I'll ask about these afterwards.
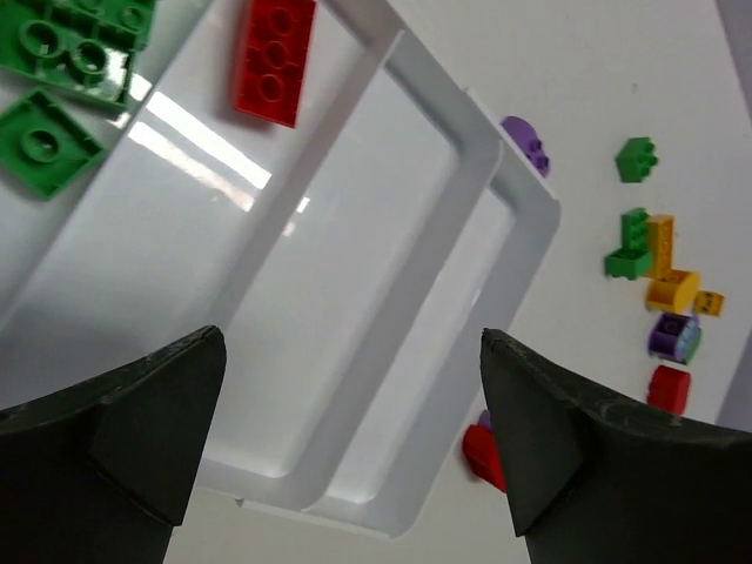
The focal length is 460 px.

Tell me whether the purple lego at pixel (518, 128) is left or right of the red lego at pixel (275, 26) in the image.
Right
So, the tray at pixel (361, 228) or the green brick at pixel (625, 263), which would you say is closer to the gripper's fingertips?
The tray
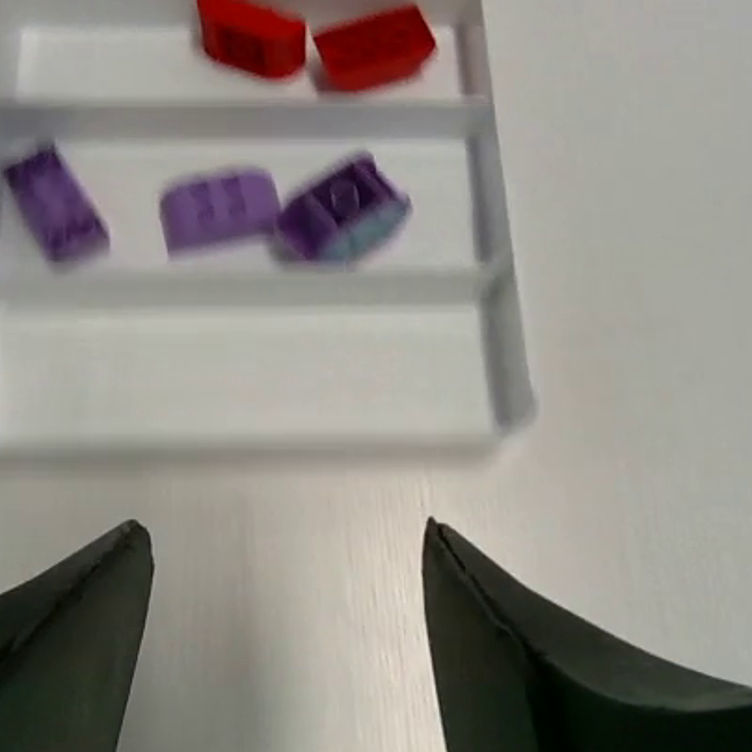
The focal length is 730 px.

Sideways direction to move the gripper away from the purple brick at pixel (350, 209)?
Left
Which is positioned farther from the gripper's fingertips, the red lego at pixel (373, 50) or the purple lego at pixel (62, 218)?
The red lego
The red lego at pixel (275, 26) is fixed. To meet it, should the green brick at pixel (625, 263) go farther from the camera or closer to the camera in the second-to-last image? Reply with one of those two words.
Closer
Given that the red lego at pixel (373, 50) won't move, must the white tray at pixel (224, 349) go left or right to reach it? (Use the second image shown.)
Right
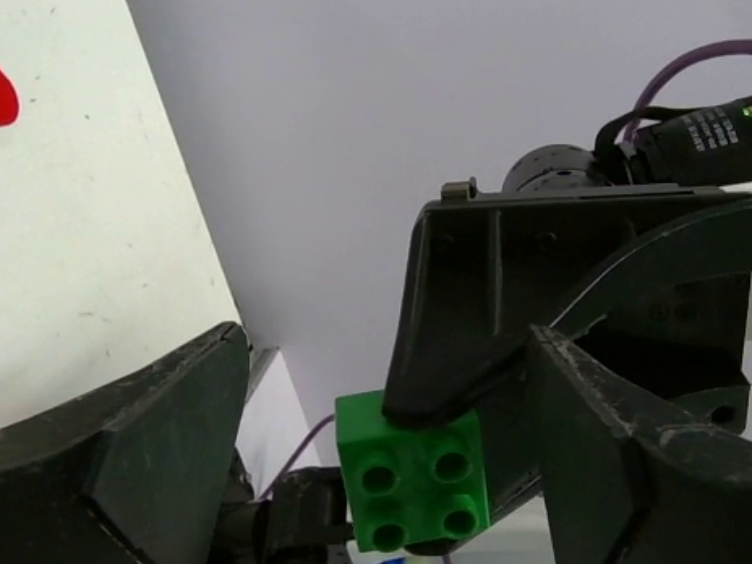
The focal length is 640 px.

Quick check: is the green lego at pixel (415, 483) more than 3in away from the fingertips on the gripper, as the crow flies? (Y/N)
N
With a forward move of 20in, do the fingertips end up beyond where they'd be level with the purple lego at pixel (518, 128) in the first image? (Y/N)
Y
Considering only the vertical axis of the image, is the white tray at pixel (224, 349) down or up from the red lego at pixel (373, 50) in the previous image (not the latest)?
Down
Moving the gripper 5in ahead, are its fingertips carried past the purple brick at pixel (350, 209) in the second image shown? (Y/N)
N
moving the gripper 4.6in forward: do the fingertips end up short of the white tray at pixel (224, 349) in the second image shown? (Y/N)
Y
